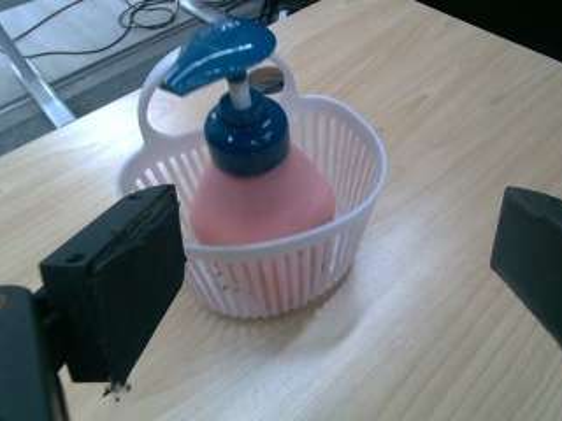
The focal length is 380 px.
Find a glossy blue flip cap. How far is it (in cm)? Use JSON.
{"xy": [232, 44], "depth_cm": 13.2}
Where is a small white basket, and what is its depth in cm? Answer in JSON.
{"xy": [255, 279], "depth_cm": 19.7}
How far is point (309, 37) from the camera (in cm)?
45.0
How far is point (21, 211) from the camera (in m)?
0.304
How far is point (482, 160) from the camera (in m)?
0.329
